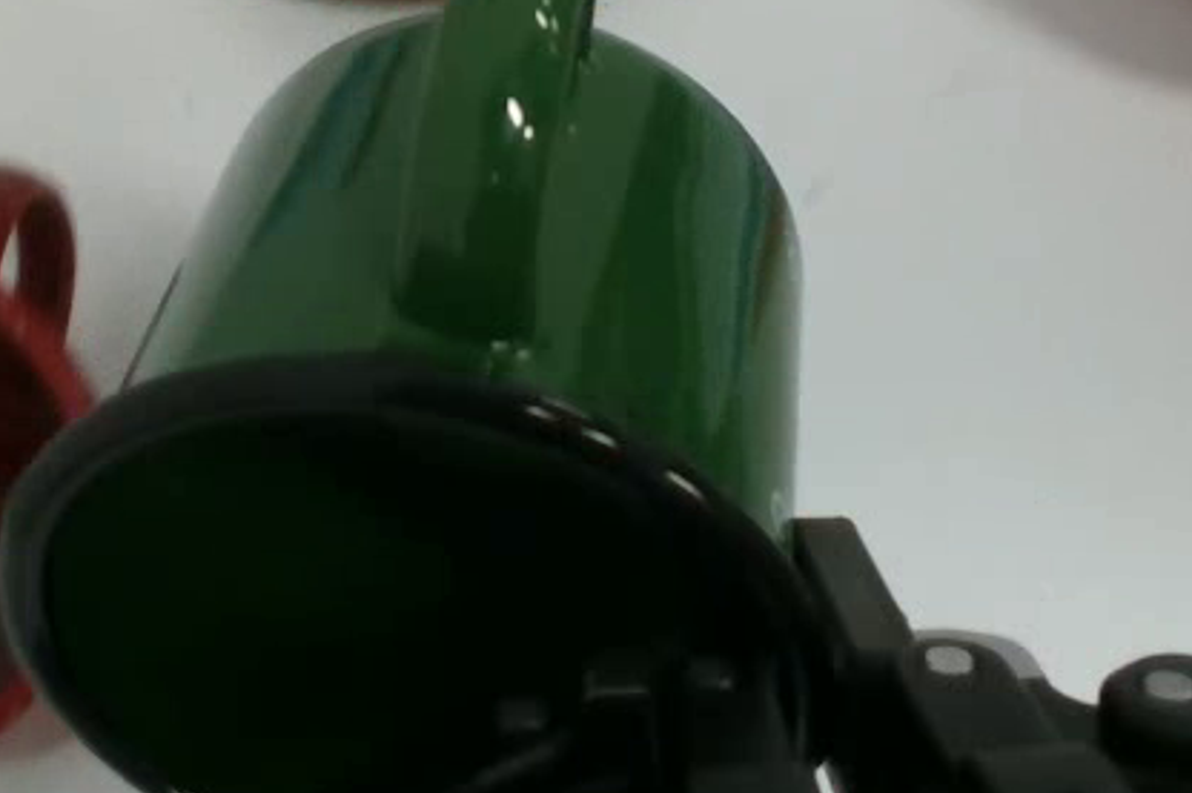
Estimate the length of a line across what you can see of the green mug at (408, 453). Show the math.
Actual size: about 10.4 cm
Opposite edges: (57, 706), (779, 188)
Apparent size = sqrt((779 - 57)^2 + (706 - 188)^2) = 889 px
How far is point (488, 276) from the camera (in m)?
0.15
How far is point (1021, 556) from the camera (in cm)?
37.6
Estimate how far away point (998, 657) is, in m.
0.15
